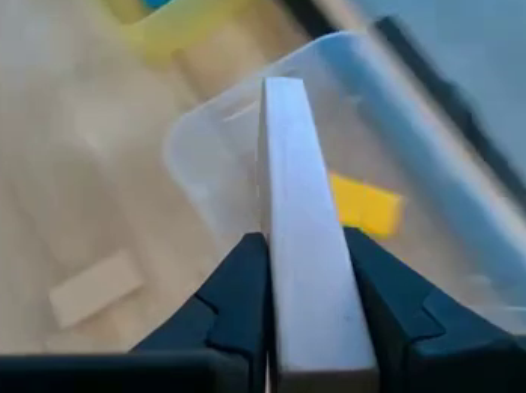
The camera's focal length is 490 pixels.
(1) If the yellow bin near 160,30 slid sideways at a constant speed, which way, right or left, would get it out of the photo sooner?
A: left B: right
Solution: A: left
(2) Which side of centre would the yellow bin near 160,30 appear on in a copy of this photo wrongly mirrored left-to-right twice, left or right?
A: left B: right
Solution: A: left
